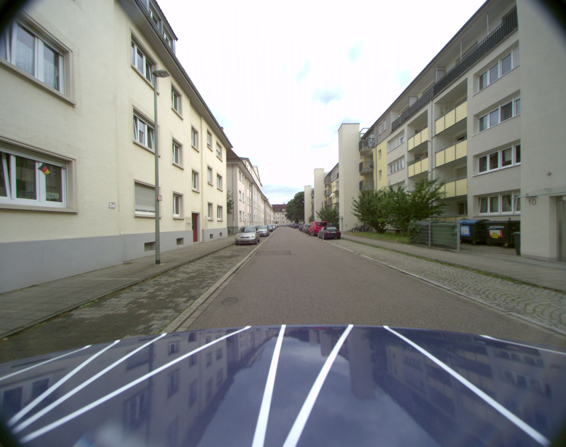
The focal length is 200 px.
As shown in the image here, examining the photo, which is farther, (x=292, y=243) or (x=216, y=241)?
(x=216, y=241)

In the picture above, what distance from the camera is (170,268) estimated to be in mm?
7468

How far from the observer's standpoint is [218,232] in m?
18.6

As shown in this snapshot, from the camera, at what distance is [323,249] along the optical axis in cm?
1296

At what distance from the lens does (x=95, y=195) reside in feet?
20.8

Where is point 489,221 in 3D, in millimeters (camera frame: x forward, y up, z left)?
(12673, 252, -13076)

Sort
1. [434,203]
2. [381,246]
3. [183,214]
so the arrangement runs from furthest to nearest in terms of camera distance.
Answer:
[434,203] > [381,246] > [183,214]

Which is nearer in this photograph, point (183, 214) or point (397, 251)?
point (397, 251)

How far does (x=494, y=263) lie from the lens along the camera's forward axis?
7.40 m

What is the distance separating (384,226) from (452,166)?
7466mm

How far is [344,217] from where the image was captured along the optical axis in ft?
97.0

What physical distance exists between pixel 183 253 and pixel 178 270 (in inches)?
157

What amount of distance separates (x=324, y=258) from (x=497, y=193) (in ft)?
39.2

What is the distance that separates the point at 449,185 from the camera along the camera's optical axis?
15.8 metres

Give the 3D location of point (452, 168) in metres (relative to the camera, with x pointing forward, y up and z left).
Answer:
(17.06, 4.91, -14.44)

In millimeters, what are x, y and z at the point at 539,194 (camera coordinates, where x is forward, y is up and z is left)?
(7061, 1105, -9089)

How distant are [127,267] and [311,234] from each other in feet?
72.7

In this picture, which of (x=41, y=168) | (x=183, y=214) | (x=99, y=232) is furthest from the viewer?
(x=183, y=214)

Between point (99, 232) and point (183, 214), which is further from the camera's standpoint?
point (183, 214)

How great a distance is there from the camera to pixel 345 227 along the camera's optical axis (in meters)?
29.6

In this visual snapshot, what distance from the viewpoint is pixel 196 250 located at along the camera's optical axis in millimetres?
12172

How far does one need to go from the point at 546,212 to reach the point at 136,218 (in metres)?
15.3

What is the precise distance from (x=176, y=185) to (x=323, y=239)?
45.7ft
